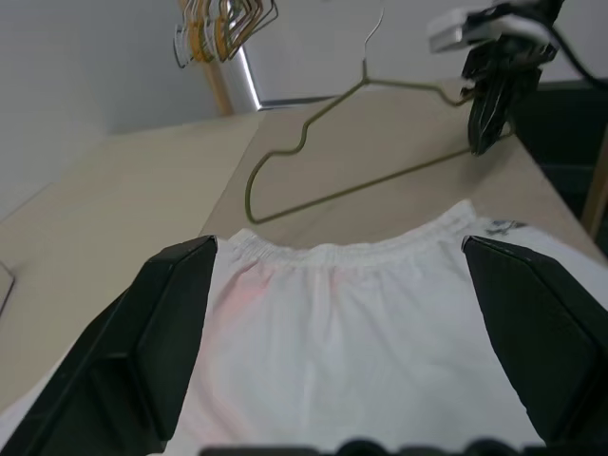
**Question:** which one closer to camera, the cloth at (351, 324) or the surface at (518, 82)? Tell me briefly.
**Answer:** The cloth at (351, 324).

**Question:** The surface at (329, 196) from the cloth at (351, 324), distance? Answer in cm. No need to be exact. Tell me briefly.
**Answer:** Around 20 centimetres, point to point.

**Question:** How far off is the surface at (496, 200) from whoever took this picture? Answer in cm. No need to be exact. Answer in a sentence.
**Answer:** The surface at (496, 200) sits about 37 centimetres away.

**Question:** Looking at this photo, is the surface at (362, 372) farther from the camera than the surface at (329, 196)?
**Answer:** No.

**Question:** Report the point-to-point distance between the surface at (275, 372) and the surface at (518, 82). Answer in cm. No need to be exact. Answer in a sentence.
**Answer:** The distance is about 33 centimetres.

